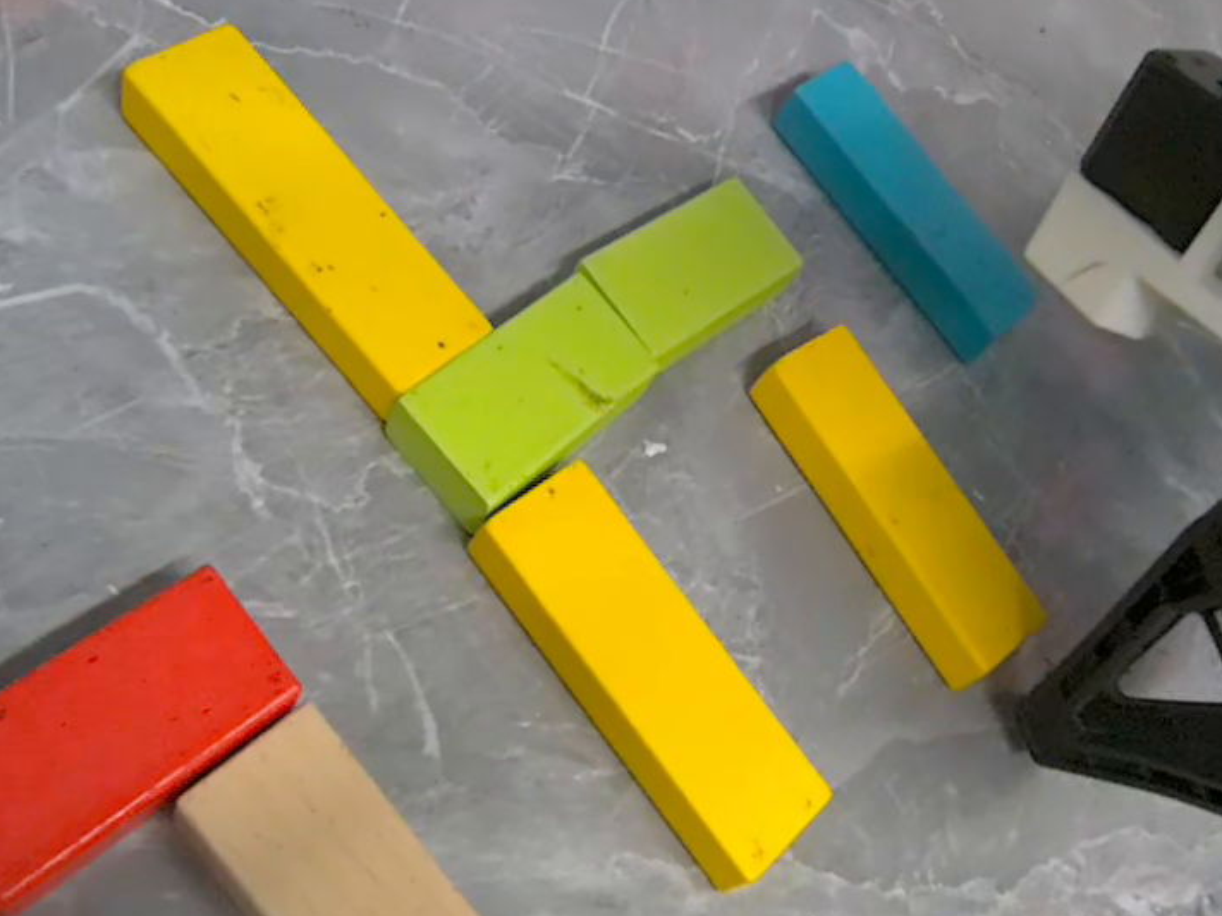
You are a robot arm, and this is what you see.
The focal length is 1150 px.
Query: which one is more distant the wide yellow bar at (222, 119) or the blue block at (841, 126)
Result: Probably the blue block.
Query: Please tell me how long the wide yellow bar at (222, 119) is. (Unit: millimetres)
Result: It measures roughly 89 millimetres.
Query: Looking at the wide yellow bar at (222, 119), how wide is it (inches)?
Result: I'd estimate 1.2 inches.
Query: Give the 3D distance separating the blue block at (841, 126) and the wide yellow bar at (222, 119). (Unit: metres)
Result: 0.174 metres
